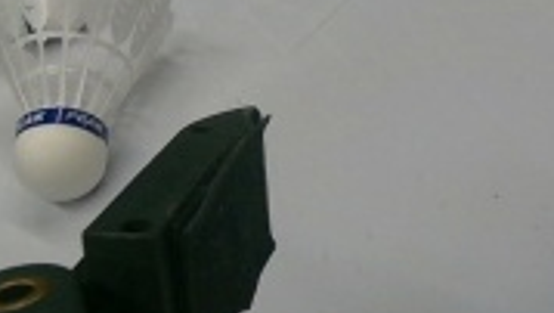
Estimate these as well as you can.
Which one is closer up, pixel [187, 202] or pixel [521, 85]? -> pixel [187, 202]
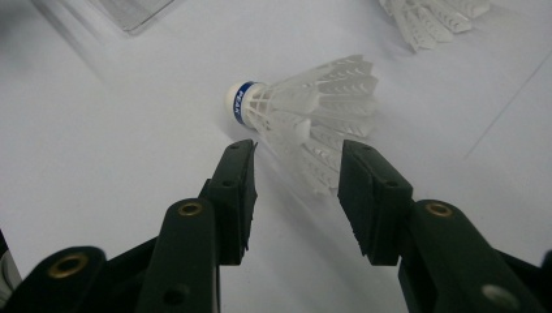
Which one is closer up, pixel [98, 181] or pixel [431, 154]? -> pixel [431, 154]
